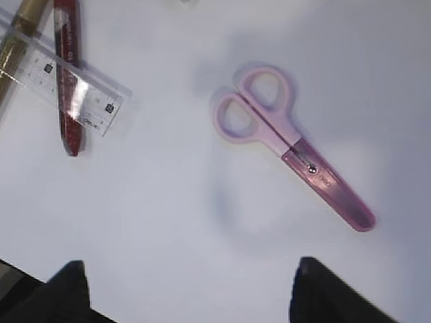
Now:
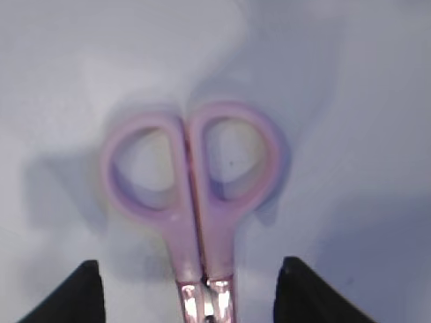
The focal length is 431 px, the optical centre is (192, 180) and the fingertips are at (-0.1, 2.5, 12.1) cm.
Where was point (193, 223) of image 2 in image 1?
[269, 124]
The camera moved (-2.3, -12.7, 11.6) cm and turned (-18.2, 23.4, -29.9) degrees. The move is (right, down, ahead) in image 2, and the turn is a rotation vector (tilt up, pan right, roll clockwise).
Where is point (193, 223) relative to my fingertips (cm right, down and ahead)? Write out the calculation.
Match in image 1: (269, 124)
Lens distortion: small
Corrected for the turn = (269, 124) rotated by (18.2, -23.4, 29.9) degrees = (154, -17)
Shift in y = -17 - 223 = -240 px
Pixels from centre = -17 - 180 = -197 px
Depth = (focal length * move down - pixels from centre * move ahead) / shift = (431 * (-12.7) - (-197) * 11.6) / (-240) = (-5473.7 - (-2285.2)) / (-240) = -3188.5 / (-240) = 13.3 cm
Right of the camera = (x - centre x) * depth / focal length = (193 - 192) * 13.3 / 431 = 0.0 cm
Down from the camera = (y - centre y) * depth / focal length = (223 - 180) * 13.3 / 431 = 1.3 cm
From the fingertips = (right, down, depth) - fingertips = (0.0, 1.3, 13.3) - (-0.1, 2.5, 12.1) = (0.1, -1.2, 1.2) cm
Between the fingers? maybe
